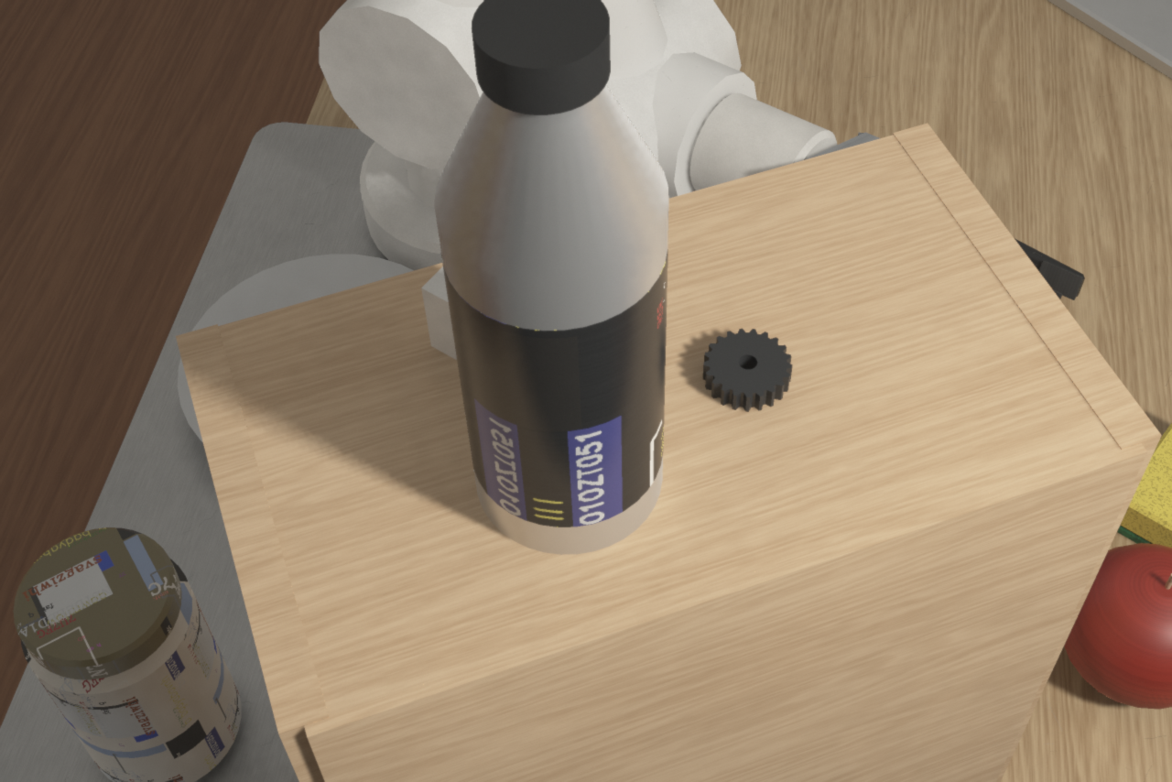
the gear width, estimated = 2.8 centimeters
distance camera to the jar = 61.5 centimeters
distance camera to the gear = 47.6 centimeters
